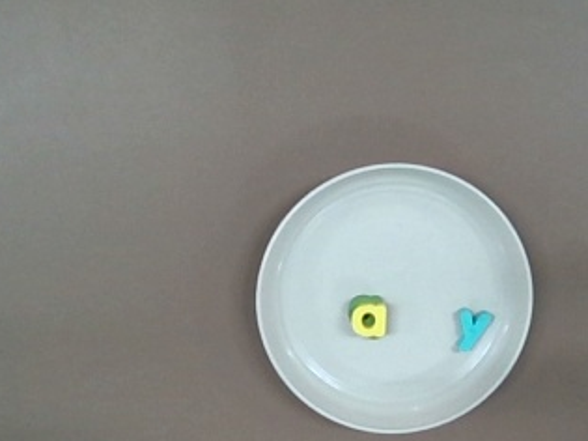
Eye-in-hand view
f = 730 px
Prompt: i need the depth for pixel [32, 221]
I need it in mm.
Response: 545

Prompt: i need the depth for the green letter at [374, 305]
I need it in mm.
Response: 518

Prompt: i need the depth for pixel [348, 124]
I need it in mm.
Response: 523

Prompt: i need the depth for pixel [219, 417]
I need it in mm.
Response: 554

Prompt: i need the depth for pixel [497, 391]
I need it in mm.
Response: 538

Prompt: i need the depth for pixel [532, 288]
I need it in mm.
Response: 526

